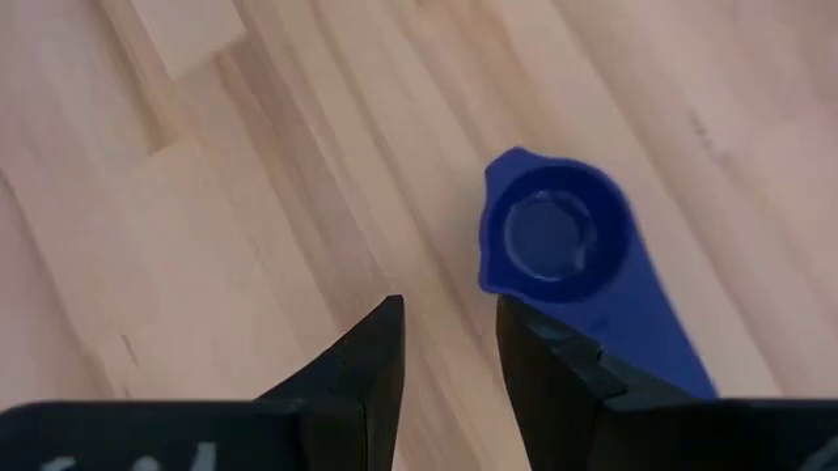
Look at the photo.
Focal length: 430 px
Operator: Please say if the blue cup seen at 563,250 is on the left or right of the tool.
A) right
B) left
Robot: A
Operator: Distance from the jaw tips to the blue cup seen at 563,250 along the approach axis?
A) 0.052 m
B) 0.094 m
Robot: A
